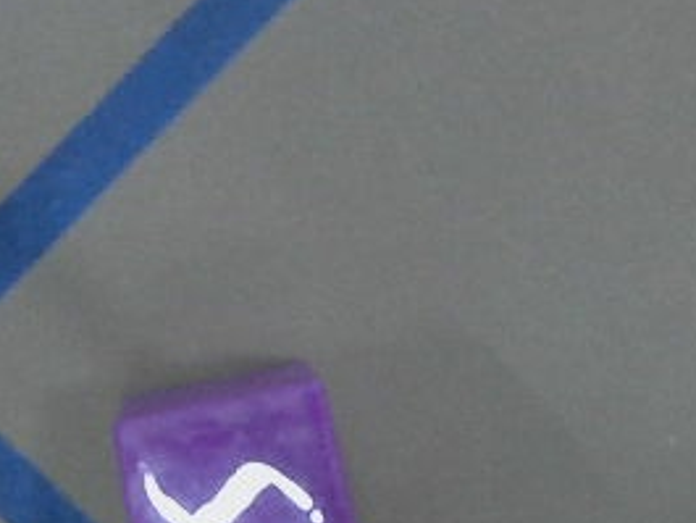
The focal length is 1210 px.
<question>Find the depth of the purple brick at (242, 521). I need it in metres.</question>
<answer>0.165</answer>
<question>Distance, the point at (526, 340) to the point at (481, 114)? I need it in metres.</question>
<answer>0.036</answer>
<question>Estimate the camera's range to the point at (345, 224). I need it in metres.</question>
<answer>0.190</answer>
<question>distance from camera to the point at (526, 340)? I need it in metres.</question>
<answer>0.194</answer>
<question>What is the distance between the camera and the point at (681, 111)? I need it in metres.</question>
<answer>0.195</answer>
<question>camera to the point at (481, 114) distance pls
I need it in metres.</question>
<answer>0.192</answer>
